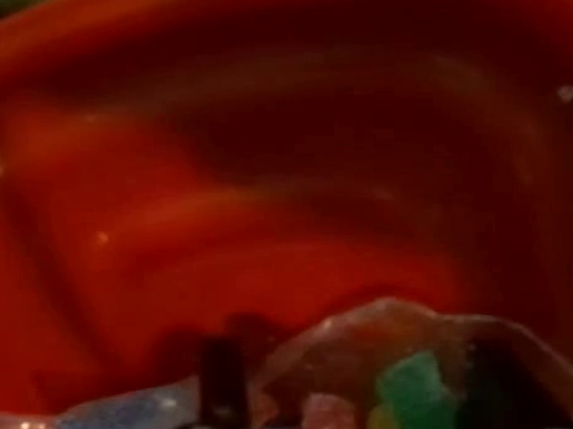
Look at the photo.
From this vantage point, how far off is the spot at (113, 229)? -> Roughly 7.2 inches
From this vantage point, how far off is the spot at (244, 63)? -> Roughly 6.4 inches
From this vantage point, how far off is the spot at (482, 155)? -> Roughly 6.8 inches
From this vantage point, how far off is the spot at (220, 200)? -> Roughly 7.1 inches
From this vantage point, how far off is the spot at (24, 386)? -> Roughly 7.8 inches
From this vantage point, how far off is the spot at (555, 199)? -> Roughly 6.8 inches
